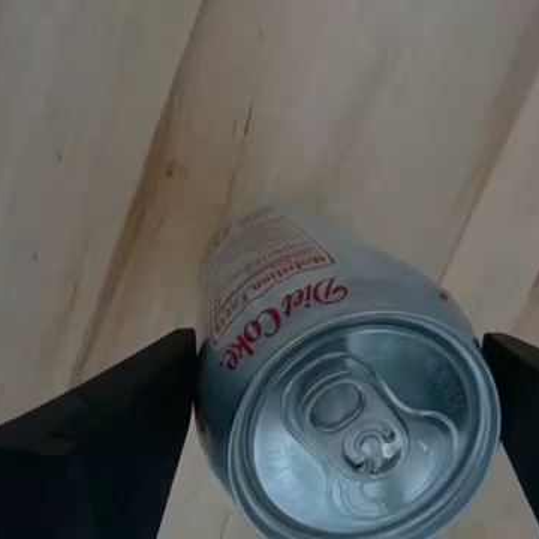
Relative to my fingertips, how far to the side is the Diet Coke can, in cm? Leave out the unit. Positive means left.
+0.4

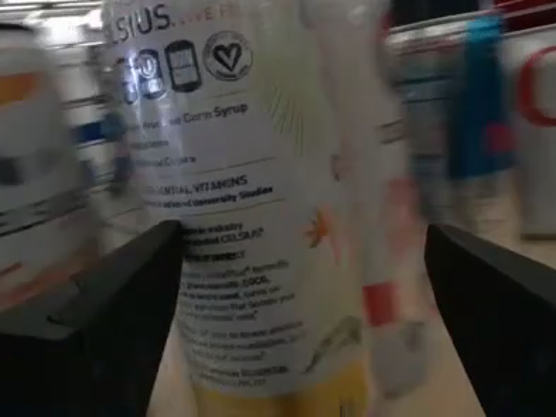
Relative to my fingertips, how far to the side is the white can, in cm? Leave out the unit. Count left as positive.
+1.7

